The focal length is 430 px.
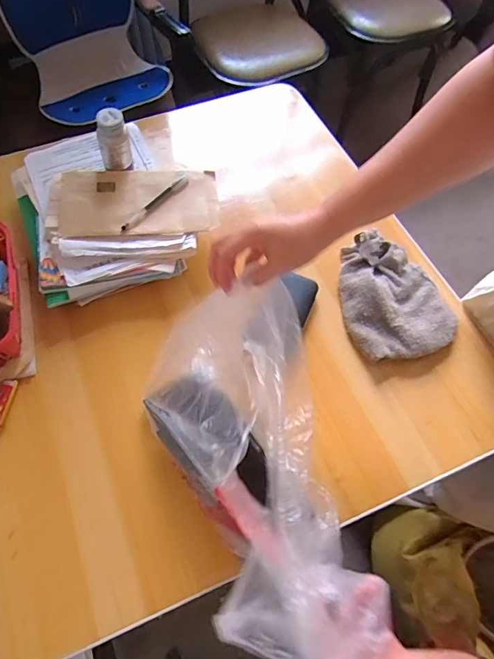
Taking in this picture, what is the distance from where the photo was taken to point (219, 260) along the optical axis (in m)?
0.461

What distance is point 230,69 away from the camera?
1.235m

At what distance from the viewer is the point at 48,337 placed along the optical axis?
0.625m

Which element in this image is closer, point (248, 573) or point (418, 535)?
point (248, 573)

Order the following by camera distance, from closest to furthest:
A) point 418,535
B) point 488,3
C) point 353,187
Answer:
point 353,187, point 418,535, point 488,3

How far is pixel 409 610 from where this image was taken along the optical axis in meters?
0.869

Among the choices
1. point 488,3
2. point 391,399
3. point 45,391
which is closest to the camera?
point 45,391

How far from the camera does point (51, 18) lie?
1.026m

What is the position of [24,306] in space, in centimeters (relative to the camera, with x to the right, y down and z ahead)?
(-35.2, -3.7, 62.6)

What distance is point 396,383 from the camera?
0.649 meters

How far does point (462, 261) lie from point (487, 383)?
1091 mm

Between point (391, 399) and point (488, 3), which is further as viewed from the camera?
point (488, 3)

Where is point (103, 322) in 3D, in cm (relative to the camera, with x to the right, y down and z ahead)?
(-22.7, -1.2, 63.7)

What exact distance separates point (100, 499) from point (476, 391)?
54.7cm

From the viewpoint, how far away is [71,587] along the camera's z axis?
0.498 metres

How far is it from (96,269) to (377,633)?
1.708 feet

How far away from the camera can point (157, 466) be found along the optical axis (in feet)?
1.892

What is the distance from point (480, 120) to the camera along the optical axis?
1.319 feet

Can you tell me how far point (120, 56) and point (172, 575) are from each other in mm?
1227

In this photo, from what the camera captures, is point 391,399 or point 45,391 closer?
point 45,391

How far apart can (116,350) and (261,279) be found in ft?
0.883

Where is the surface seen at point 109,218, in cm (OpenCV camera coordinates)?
(-21.5, -17.2, 62.5)

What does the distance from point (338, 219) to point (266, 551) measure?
32.8cm
